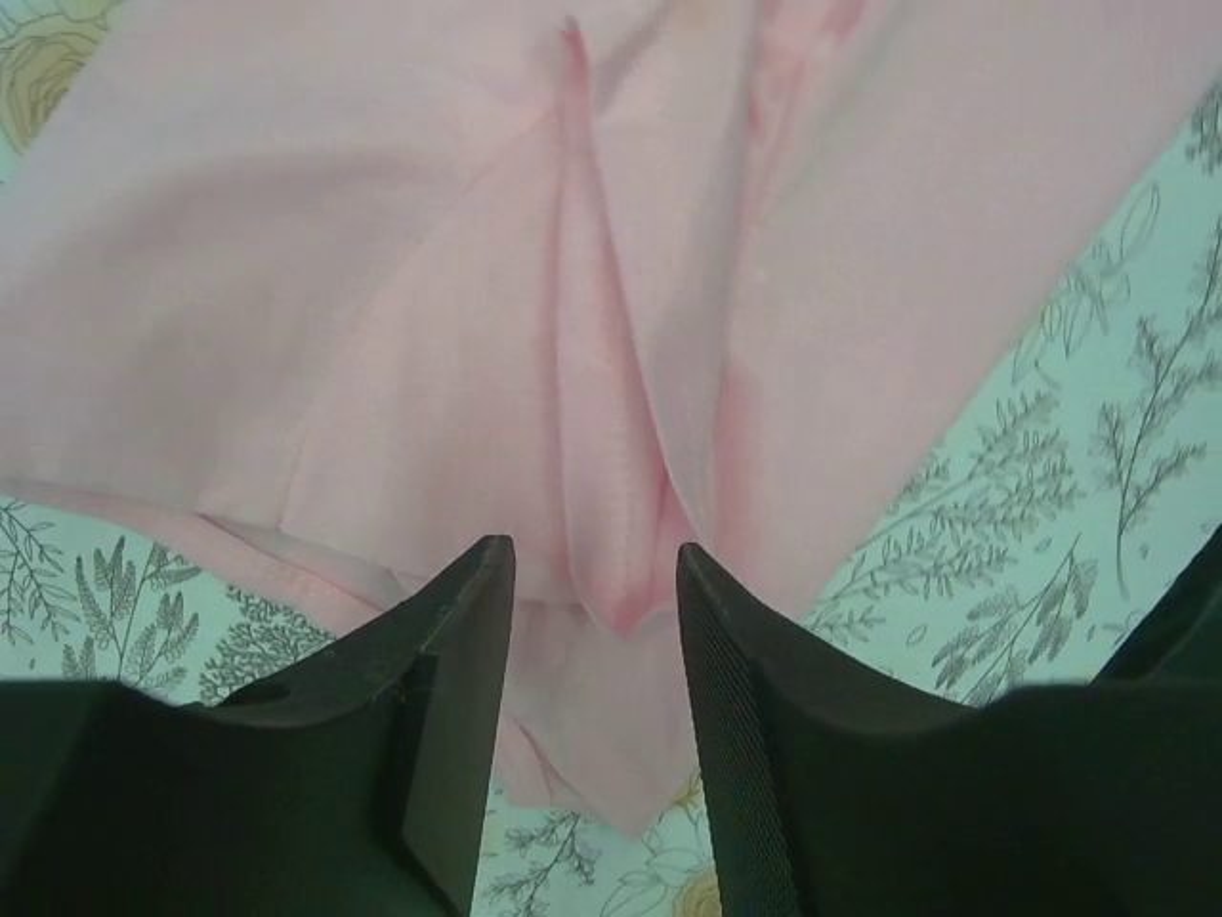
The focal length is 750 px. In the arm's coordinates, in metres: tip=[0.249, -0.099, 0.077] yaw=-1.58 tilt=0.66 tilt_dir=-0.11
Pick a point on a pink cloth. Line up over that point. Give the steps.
Pink cloth: at (379, 281)
Where the gripper would land: (574, 483)
Gap right in the picture: about -0.051 m
Gap up in the picture: about 0.054 m
Picture right, in the arm's axes = (cos(yaw), sin(yaw)) = (cos(-1.58), sin(-1.58)) = (-0.009, -1.000)
Picture up, in the arm's axes = (-sin(yaw), cos(yaw)) = (1.000, -0.009)
Move = gap right * picture right + gap up * picture up = -0.051 * (-0.009, -1.000) + 0.054 * (1.000, -0.009) = (0.054, 0.051) m
Target = tip + move = (0.249, -0.099) + (0.054, 0.051) = (0.303, -0.048) m
Distance to move = sqrt(0.054^2 + 0.051^2) = 0.074 m
Lined up before moving (within 0.02 m)? 0.074 >= 0.02, so no
